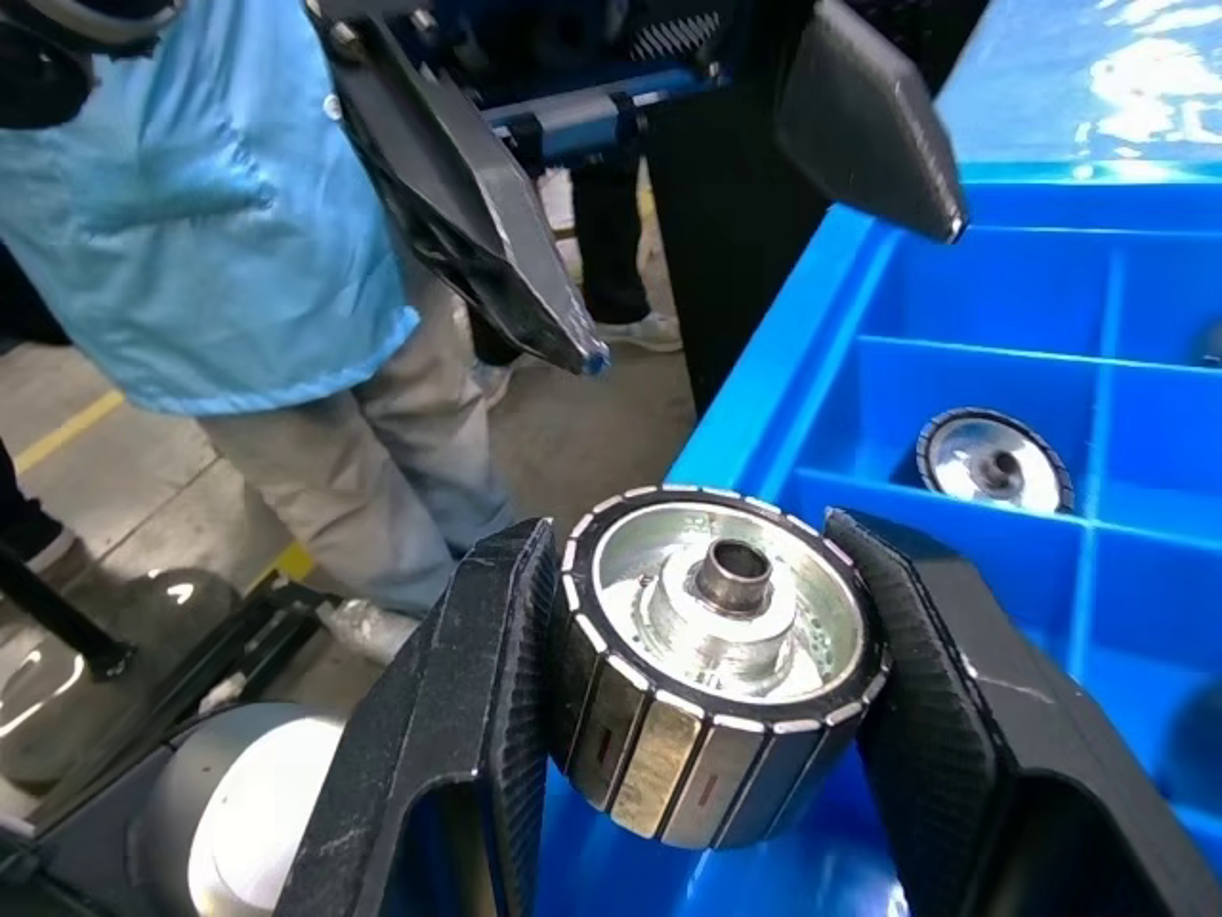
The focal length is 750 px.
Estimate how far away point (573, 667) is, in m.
0.08
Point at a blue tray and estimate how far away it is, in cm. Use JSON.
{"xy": [1062, 319], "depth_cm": 20.8}
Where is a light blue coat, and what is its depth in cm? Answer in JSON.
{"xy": [197, 228], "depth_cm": 58.4}
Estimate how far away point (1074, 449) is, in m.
0.17
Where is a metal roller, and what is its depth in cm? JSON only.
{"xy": [718, 658], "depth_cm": 7.3}
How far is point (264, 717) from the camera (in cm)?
30.6
